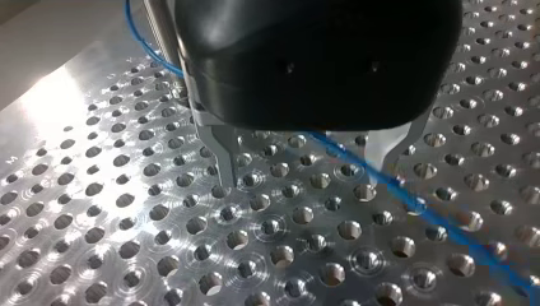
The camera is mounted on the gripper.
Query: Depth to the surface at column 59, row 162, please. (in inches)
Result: 8.1
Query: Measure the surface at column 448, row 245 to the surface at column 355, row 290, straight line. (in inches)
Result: 1.5
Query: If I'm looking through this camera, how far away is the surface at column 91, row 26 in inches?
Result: 12.4
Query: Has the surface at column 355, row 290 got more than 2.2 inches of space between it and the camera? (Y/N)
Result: Y.
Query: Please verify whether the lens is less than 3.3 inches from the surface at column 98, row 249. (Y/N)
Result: N.
